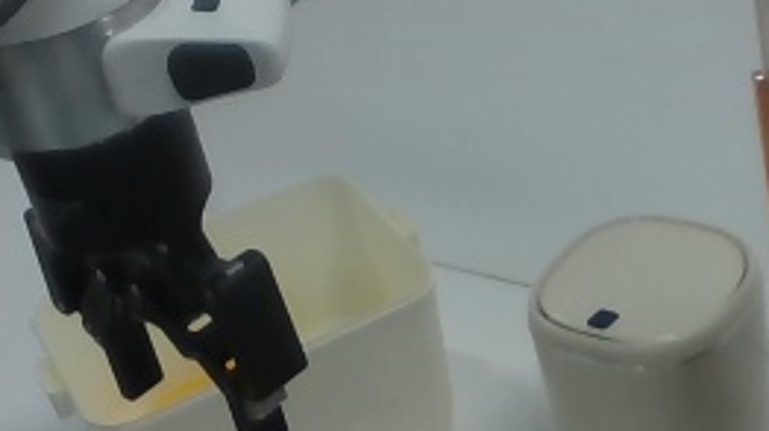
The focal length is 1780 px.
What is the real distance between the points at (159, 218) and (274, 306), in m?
0.06
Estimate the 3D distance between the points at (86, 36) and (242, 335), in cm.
13.7
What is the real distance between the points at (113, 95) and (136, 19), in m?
0.03
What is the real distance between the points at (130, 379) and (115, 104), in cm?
19.1
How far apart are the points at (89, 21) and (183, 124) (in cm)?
7.2
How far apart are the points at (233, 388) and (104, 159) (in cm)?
11.5
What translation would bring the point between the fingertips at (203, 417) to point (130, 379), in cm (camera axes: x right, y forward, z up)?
-3.6, 2.1, 1.6
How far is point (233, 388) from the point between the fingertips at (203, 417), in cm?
7.2
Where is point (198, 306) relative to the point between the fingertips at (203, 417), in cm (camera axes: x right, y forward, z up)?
0.3, -5.8, 5.3
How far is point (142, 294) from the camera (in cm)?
74.3
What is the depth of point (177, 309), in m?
0.75
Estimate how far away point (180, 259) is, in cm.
72.9
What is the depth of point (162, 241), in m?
0.72
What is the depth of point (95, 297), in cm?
78.4
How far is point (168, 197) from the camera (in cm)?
71.8
